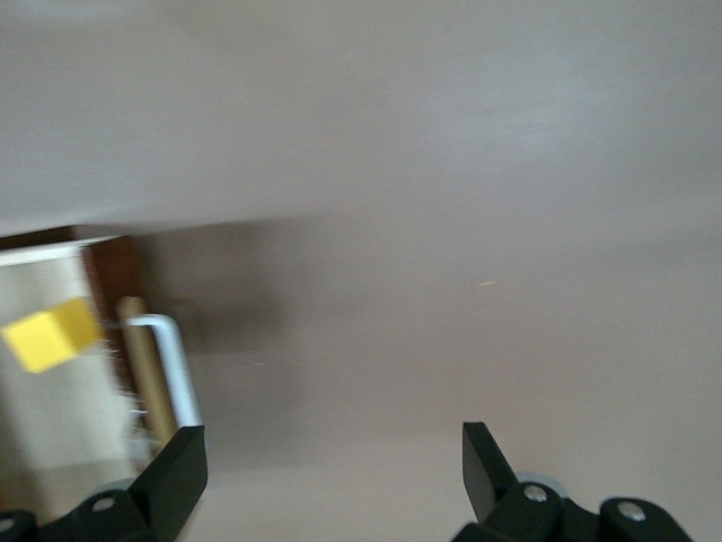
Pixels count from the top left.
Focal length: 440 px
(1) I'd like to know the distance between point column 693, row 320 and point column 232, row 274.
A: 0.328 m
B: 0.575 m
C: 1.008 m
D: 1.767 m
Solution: B: 0.575 m
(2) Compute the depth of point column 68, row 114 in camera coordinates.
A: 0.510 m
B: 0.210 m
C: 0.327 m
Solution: A: 0.510 m
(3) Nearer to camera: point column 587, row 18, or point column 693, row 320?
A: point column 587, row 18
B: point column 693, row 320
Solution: A: point column 587, row 18
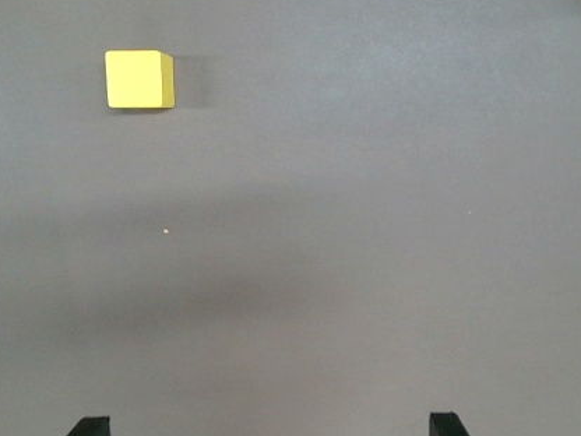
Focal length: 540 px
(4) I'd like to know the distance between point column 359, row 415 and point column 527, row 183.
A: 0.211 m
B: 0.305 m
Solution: B: 0.305 m
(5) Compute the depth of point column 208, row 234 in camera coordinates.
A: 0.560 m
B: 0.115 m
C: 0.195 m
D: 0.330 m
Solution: A: 0.560 m
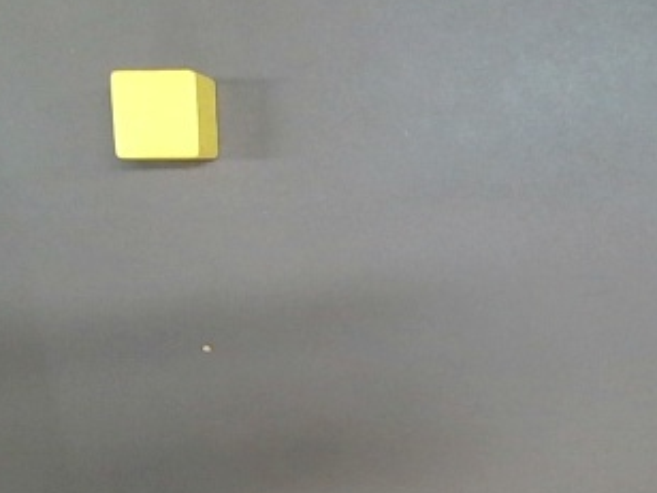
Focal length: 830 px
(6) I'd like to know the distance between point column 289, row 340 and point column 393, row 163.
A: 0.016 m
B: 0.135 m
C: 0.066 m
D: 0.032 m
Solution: B: 0.135 m
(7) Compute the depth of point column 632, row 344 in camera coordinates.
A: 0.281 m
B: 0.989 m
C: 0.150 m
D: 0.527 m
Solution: D: 0.527 m
